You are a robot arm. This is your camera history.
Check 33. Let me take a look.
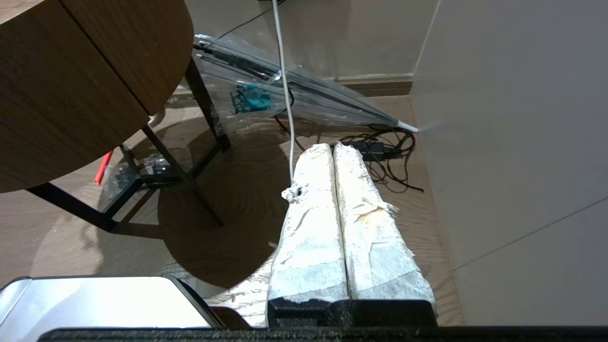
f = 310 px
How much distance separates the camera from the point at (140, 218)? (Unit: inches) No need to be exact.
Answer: around 32 inches
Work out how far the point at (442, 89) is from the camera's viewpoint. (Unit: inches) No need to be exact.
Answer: around 24 inches
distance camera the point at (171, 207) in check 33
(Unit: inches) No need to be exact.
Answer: around 32 inches
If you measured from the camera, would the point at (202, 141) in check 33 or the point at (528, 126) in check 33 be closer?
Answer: the point at (528, 126) in check 33
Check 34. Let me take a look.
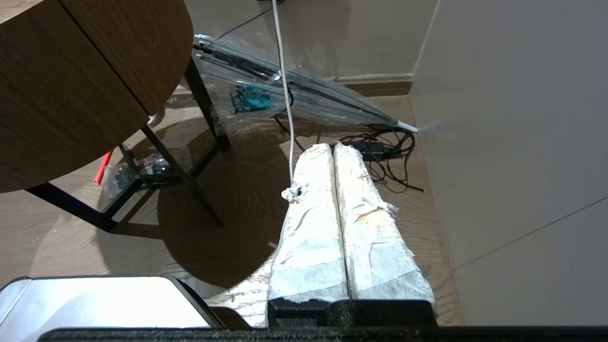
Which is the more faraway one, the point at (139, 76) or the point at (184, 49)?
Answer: the point at (184, 49)
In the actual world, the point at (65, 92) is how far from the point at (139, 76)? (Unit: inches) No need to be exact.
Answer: around 3 inches
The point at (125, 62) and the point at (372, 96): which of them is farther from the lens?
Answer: the point at (372, 96)
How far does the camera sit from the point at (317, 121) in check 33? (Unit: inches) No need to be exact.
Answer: around 32 inches
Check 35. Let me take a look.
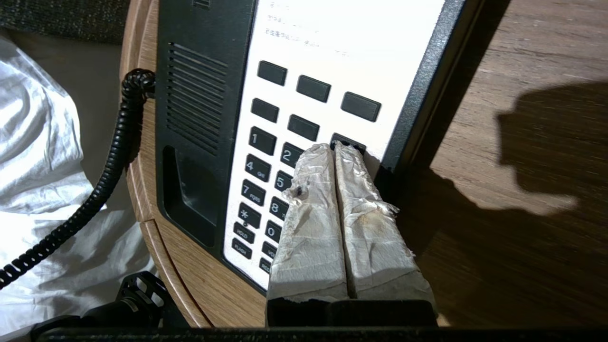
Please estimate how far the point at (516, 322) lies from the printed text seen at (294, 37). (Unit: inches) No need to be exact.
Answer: around 6 inches
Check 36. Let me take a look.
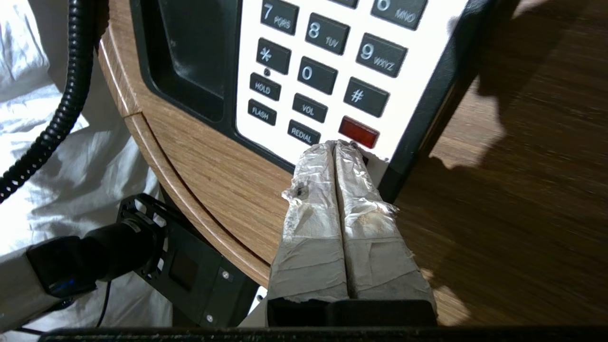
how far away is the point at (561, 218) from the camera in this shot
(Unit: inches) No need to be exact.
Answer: around 5 inches
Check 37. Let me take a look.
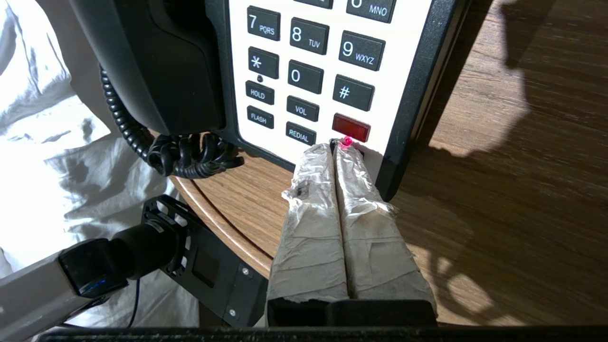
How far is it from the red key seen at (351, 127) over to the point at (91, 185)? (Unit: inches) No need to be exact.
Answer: around 25 inches
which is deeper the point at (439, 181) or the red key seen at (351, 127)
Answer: the point at (439, 181)
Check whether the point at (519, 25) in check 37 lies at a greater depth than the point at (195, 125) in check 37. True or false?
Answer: false
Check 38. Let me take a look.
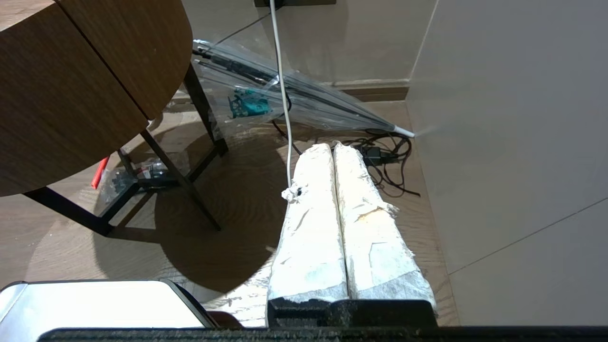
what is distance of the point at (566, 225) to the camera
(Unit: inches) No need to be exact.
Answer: around 12 inches
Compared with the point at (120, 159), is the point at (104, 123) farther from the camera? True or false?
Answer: false
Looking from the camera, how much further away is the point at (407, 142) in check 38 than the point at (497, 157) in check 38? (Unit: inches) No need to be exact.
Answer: around 17 inches
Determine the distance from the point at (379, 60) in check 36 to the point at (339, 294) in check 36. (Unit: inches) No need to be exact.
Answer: around 3 inches
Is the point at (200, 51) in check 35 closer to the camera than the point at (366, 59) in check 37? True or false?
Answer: false
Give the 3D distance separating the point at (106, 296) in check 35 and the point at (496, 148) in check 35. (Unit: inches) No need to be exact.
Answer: around 30 inches
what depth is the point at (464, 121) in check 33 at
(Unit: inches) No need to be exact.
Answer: around 20 inches
